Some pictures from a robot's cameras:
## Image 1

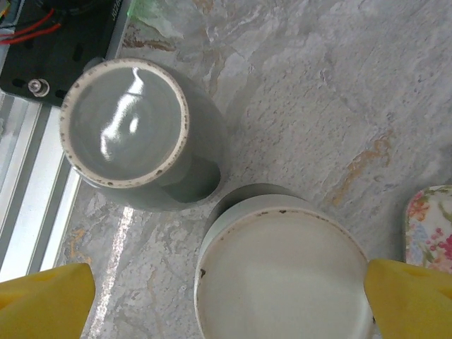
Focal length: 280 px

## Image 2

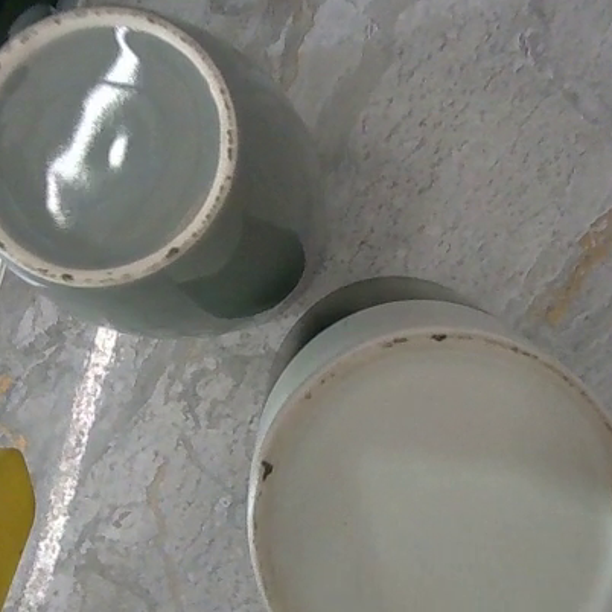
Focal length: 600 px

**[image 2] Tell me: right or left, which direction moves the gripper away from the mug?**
right

